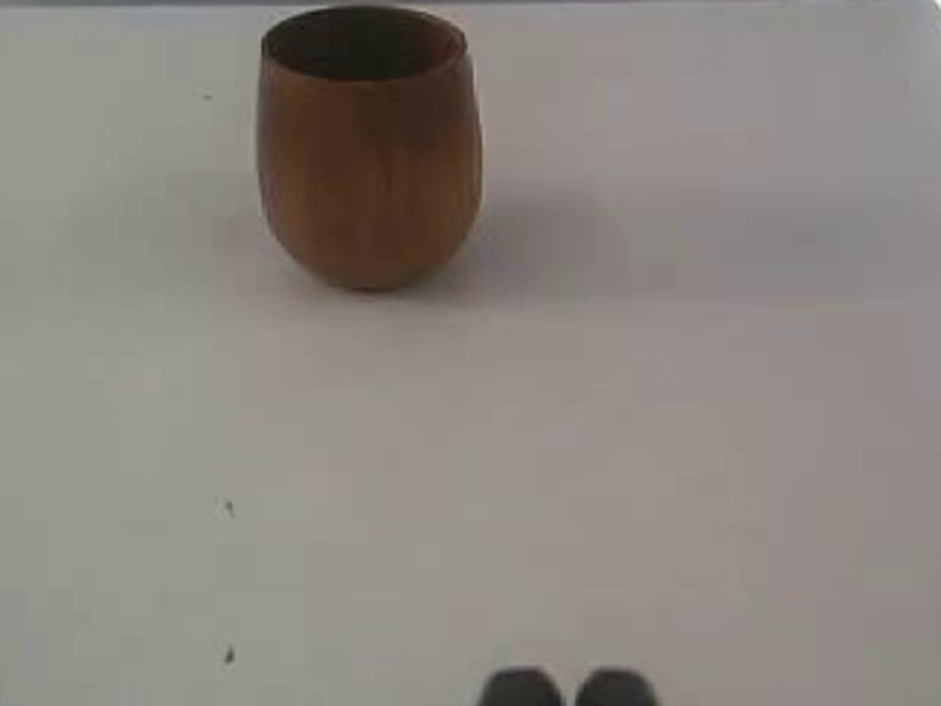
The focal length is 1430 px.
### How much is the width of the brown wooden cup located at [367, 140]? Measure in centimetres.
7.4 cm

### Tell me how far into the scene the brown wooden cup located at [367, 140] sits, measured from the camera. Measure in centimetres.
44.5 cm

